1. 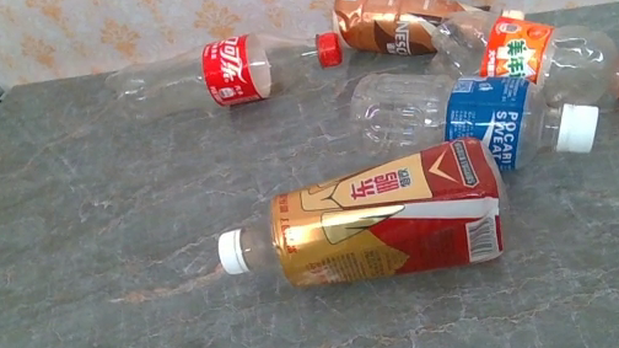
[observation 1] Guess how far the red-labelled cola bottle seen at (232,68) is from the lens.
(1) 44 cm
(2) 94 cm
(1) 44 cm
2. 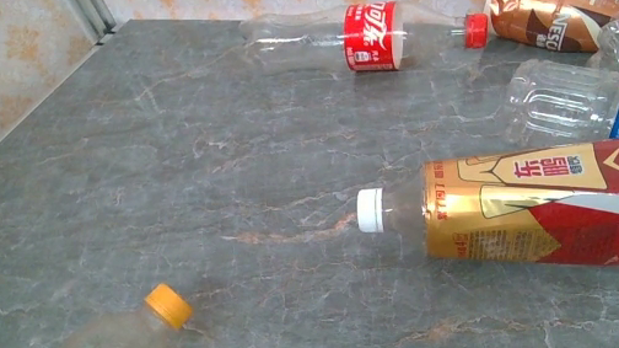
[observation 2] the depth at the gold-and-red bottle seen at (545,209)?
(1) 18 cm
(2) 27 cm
(2) 27 cm
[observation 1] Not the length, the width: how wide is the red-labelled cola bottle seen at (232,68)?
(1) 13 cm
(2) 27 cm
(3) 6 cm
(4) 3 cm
(3) 6 cm
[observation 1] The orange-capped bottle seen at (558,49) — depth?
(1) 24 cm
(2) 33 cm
(2) 33 cm
